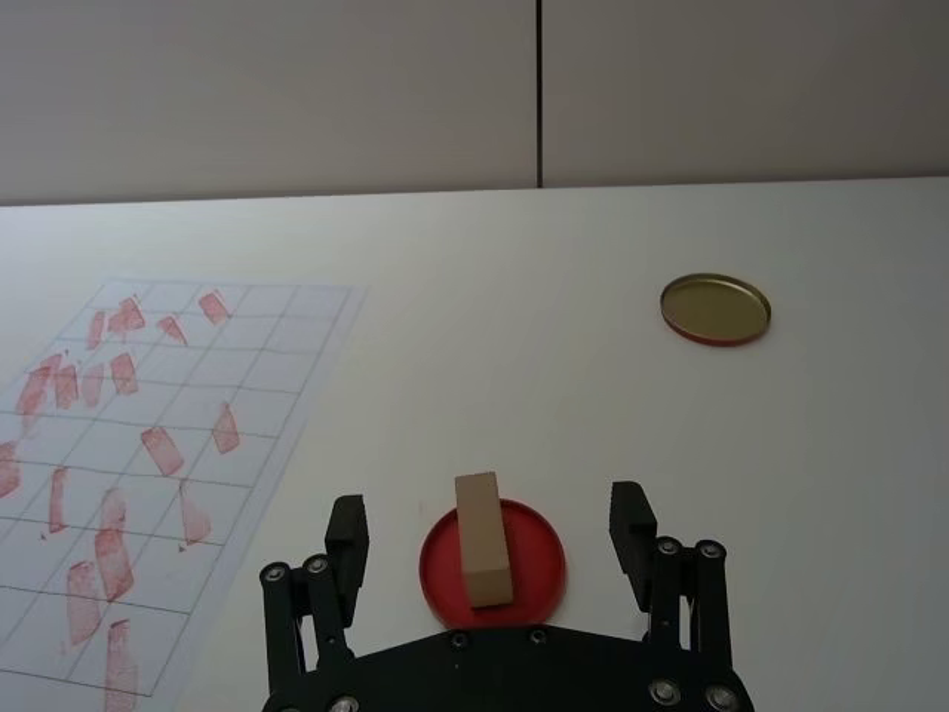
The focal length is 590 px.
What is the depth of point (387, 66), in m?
0.429
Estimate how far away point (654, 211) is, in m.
0.448
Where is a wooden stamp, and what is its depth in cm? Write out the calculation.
Location: (482, 542)
Opposite edges: (474, 473), (491, 606)
Apparent span = sqrt((491 - 474)^2 + (606 - 473)^2) = 134 px
Actual span: about 5.4 cm
Depth = focal length * actual span / apparent span = 590 * 5.4 / 134 = 23.8 cm
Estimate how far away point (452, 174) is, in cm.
48.6
